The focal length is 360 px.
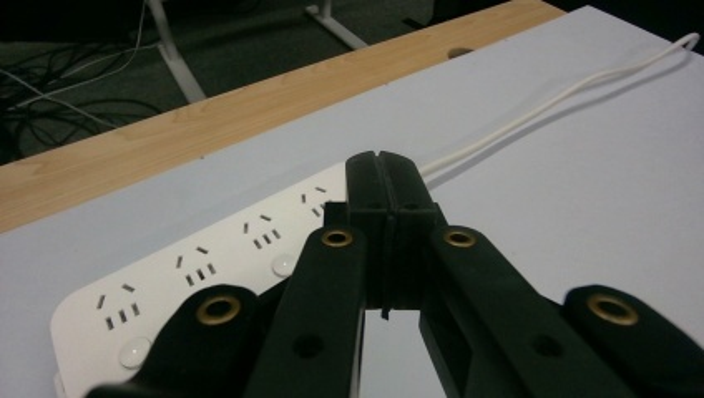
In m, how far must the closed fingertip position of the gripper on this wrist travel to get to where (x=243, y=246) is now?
0.131

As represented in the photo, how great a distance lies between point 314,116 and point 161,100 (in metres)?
1.304

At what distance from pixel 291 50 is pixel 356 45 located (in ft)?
0.988

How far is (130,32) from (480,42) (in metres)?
1.699

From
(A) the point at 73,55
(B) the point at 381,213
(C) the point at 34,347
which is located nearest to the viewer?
(B) the point at 381,213

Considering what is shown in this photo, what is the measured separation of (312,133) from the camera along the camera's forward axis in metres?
0.330

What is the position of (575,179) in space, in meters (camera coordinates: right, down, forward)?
(0.195, -0.017, 0.313)

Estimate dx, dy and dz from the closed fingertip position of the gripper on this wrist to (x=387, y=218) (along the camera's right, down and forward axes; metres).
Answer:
(-0.002, 0.002, -0.027)

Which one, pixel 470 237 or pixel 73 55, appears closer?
pixel 470 237

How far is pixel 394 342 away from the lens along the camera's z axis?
21.9 centimetres

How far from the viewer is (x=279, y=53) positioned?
164.3 cm

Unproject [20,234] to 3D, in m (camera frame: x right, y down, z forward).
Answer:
(-0.230, 0.025, 0.248)

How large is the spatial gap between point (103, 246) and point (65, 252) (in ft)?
0.078

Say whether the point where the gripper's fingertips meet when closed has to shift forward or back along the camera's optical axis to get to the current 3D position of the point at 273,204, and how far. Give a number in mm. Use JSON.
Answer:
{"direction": "forward", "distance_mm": 124}

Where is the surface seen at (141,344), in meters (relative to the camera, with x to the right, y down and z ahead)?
(-0.104, 0.072, 0.177)

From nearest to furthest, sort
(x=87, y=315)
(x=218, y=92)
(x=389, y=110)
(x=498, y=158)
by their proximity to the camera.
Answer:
(x=87, y=315) → (x=498, y=158) → (x=389, y=110) → (x=218, y=92)

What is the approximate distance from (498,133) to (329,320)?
1.018ft

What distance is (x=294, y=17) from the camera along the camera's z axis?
187.7 cm

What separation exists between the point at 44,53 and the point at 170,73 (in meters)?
0.587

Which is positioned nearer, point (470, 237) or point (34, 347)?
point (470, 237)

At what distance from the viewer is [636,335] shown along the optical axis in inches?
2.16

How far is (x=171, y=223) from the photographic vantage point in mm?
262

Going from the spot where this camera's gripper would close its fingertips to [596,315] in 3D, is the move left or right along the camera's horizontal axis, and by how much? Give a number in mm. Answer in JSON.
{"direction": "right", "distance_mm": 30}

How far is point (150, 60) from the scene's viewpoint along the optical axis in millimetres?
1565

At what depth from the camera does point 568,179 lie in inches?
12.32

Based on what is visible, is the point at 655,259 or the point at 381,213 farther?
the point at 655,259

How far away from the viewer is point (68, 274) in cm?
23.3
